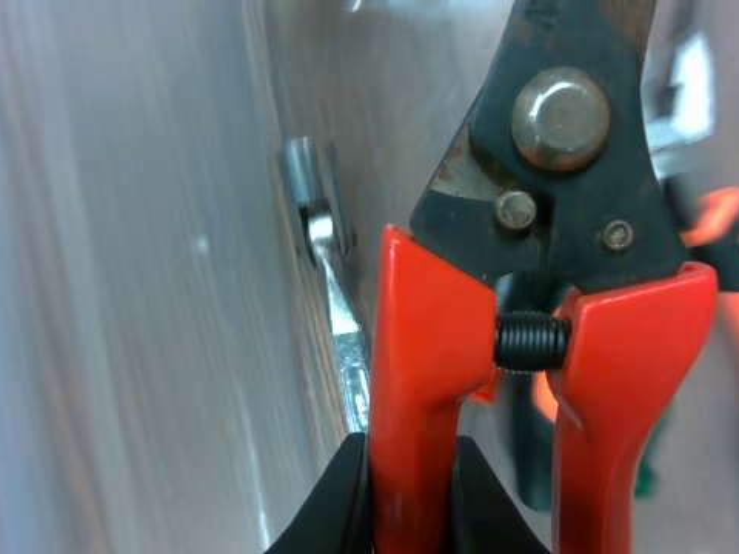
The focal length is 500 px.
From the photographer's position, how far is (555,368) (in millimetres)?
77

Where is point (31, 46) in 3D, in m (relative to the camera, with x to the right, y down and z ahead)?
(-0.103, -0.071, 0.161)

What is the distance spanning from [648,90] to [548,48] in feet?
0.31

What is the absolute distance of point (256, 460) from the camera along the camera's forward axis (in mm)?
161

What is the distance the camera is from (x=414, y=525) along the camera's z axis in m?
0.08

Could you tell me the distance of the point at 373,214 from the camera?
153 millimetres

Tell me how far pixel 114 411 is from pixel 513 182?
147mm

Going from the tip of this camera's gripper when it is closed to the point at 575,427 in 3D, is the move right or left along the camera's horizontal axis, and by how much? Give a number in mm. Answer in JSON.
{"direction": "right", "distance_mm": 26}

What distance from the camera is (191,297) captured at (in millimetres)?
160

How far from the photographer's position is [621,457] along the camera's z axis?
0.08m

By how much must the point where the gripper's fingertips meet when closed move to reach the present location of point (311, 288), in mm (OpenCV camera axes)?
(-25, -31, 62)

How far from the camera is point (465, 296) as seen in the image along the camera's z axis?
0.07 m

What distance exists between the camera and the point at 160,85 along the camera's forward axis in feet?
0.52

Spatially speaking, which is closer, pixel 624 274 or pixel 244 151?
pixel 624 274

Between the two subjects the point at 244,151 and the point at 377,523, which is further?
the point at 244,151

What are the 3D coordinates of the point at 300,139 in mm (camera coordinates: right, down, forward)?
(-21, -42, 154)

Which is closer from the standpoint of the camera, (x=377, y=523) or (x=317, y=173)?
(x=377, y=523)

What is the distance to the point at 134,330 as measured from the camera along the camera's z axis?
0.532 ft

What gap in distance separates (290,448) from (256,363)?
29 millimetres

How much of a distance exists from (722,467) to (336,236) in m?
0.14

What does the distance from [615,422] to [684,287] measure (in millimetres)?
23

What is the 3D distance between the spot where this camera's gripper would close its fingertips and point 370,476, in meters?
0.02

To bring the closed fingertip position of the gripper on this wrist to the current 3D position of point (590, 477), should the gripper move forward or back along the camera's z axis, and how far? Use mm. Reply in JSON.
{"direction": "back", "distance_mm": 17}

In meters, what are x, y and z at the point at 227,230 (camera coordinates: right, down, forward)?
(-0.044, -0.015, 0.158)

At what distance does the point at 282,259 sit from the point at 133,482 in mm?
86
